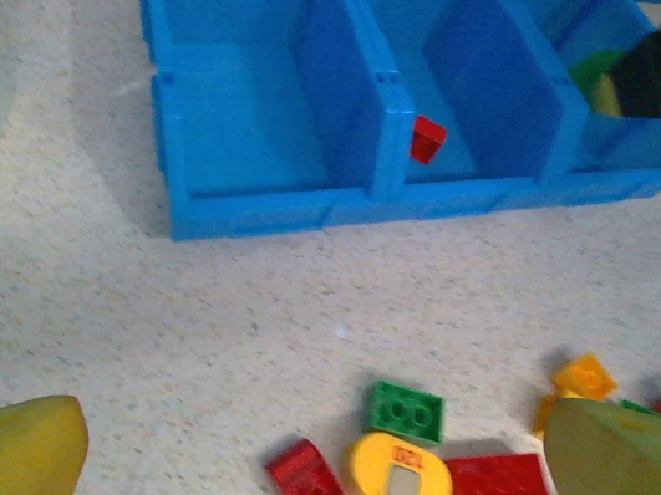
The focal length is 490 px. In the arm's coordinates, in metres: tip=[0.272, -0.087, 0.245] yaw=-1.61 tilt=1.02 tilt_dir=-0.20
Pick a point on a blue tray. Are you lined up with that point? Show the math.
Blue tray: at (269, 212)
Where the gripper would land if it went straight down: (216, 491)
Gap right in the picture ≈ 0.013 m
Gap up in the picture ≈ 0.169 m
Picture right, in the arm's axes = (cos(yaw), sin(yaw)) = (cos(-1.61), sin(-1.61)) = (-0.039, -0.999)
Picture up, in the arm's axes = (-sin(yaw), cos(yaw)) = (0.999, -0.039)
Move = gap right · picture right + gap up · picture up = 0.013 · (-0.039, -0.999) + 0.169 · (0.999, -0.039) = (0.168, -0.020) m
Goal = tip + move = (0.272, -0.087) + (0.168, -0.020) = (0.440, -0.107) m
Distance to move = √(0.168² + (-0.020)²) = 0.169 m
Lined up (within 0.02 m)? 0.169 ≥ 0.02, so no
